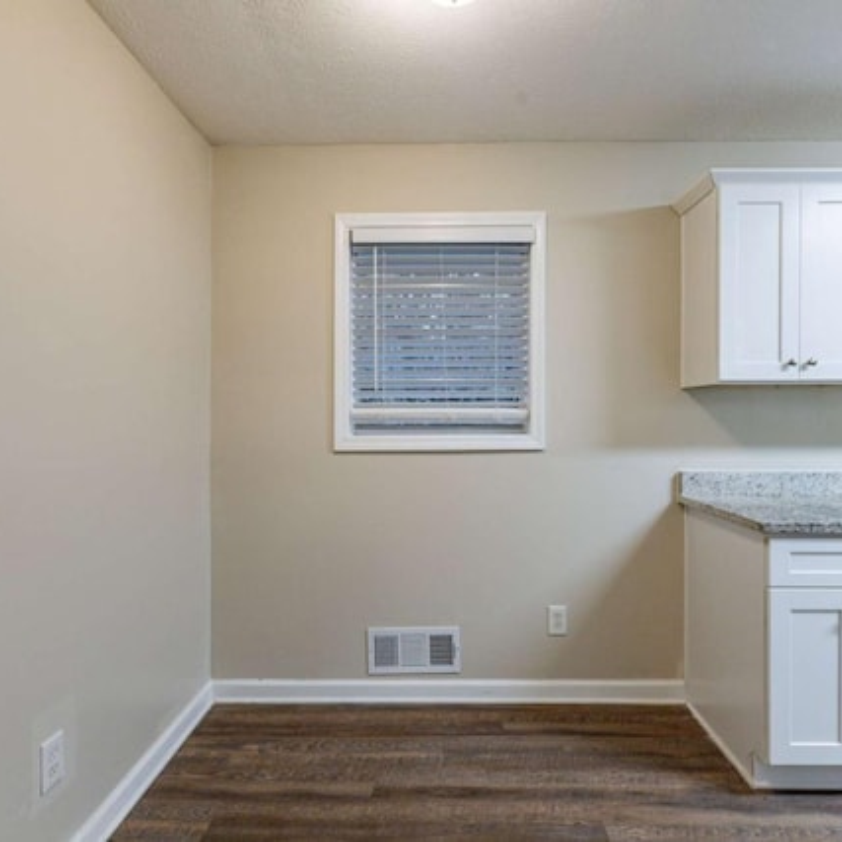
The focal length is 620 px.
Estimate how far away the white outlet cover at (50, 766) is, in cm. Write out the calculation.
Endpoints: (52, 733), (52, 791)
True size ≈ 14.8 cm
Apparent size = 791 - 733 = 58 px
Distance = focal length * true size / apparent size = 620 * 14.8 / 58 = 158.2 cm
